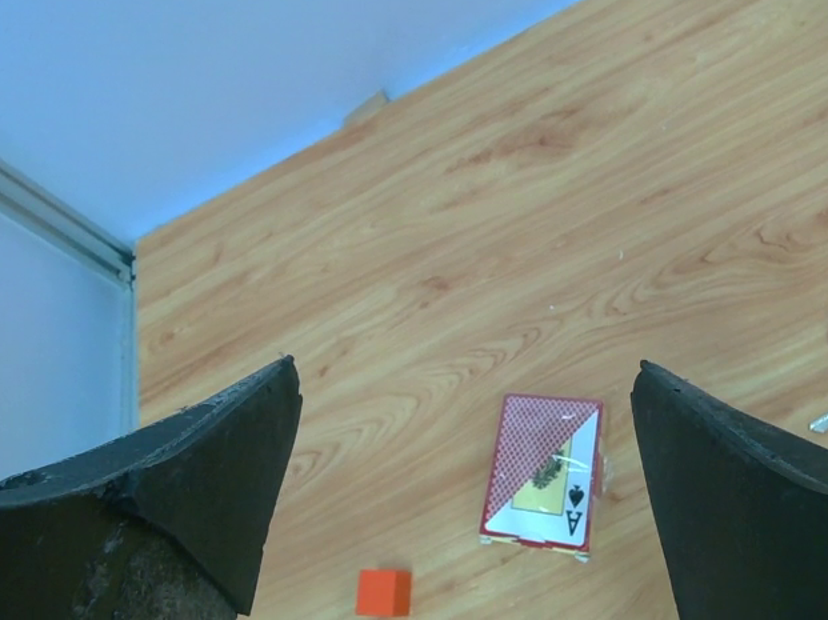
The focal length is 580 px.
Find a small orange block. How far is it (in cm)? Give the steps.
Position in the image: (386, 592)
Opposite edges: (356, 589), (410, 593)
Apparent size = √((410 - 356)² + (593 - 589)²) = 54 px
Physical size ≈ 3.3 cm
Distance from the camera = focal length × physical size / apparent size = 580 × 3.3 / 54 = 35.4 cm
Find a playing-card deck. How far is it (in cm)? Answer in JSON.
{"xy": [544, 472], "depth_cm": 34.6}
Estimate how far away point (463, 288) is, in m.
0.456
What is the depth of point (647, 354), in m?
0.383
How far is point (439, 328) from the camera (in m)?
0.445
